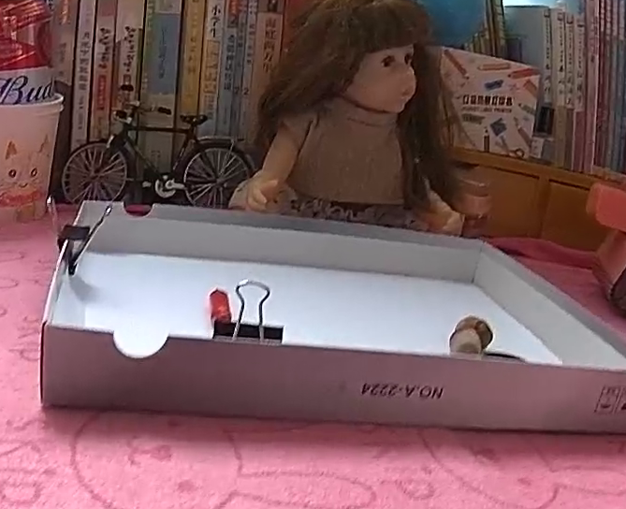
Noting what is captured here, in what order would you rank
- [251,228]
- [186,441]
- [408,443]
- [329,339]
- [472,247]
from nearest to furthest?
[186,441] < [408,443] < [329,339] < [251,228] < [472,247]

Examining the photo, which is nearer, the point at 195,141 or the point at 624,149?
the point at 195,141

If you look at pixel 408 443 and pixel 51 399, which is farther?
pixel 408 443

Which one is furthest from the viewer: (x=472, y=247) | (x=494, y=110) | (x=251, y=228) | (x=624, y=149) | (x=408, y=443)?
(x=624, y=149)

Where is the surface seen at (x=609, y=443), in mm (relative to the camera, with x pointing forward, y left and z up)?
(322, -153, -88)

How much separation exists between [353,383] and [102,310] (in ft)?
0.486

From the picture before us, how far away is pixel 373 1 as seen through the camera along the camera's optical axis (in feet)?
1.742

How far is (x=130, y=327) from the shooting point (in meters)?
0.339

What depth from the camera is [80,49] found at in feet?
1.917

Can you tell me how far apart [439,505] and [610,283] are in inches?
15.07

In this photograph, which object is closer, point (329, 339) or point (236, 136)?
point (329, 339)

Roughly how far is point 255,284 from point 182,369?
0.597 ft

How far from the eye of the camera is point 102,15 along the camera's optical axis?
1.925 feet

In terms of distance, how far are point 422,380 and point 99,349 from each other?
0.439 feet

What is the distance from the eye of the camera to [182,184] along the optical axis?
2.026 feet

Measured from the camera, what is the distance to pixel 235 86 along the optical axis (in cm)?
63.9

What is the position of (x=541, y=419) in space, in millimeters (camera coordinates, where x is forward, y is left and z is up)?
(313, -110, -73)

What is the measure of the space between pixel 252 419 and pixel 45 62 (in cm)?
36.1

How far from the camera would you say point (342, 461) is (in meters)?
0.261

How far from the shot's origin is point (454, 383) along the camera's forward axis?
0.295m

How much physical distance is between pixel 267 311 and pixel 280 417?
0.128 metres

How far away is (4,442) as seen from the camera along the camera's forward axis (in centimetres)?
22.9

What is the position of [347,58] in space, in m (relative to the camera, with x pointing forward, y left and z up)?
(0.530, -0.030, 0.153)
